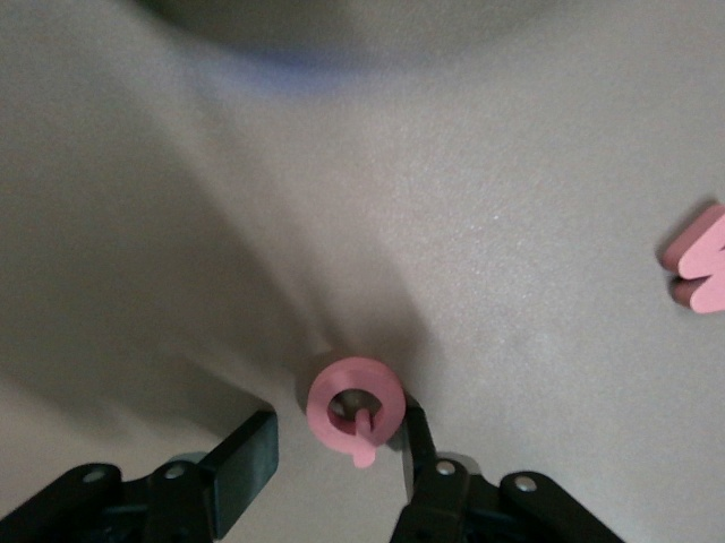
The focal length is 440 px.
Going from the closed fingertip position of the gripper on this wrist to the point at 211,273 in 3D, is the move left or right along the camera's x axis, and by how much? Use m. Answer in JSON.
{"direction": "left", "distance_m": 0.036}

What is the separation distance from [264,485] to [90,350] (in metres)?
0.071

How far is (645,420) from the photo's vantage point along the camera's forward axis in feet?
0.528

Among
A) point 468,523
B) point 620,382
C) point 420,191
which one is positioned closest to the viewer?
point 468,523

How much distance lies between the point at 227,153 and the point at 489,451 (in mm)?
135

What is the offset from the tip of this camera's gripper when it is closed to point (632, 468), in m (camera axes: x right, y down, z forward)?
(0.113, 0.012, 0.003)

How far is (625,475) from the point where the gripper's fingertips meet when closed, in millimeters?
112

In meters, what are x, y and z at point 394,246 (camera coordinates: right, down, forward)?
(0.009, -0.009, 0.133)

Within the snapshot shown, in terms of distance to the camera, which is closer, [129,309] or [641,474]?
[129,309]

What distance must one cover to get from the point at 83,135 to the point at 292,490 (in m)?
0.132

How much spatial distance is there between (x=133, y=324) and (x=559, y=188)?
136 millimetres

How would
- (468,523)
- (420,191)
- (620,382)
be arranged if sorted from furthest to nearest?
(620,382) → (420,191) → (468,523)

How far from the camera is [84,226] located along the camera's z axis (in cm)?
12.4

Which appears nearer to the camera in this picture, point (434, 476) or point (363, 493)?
point (434, 476)

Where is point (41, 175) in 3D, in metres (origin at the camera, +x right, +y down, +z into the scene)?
(-0.089, -0.027, 0.119)

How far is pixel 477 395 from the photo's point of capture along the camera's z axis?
15.2 cm

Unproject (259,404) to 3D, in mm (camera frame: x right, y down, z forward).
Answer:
(-35, 43, 145)

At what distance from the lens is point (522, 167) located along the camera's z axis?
129 millimetres

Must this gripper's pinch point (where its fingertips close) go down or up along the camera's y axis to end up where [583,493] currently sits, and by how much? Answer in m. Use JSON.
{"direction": "down", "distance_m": 0.023}

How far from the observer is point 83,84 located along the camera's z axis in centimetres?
11.3

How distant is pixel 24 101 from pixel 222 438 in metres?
0.114

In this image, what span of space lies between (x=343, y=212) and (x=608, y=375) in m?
0.109

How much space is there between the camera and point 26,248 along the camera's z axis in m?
0.124

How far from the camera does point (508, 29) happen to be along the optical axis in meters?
0.117

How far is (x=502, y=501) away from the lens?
10.7cm

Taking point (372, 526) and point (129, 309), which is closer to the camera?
point (129, 309)

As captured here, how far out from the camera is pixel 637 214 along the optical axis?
137 millimetres
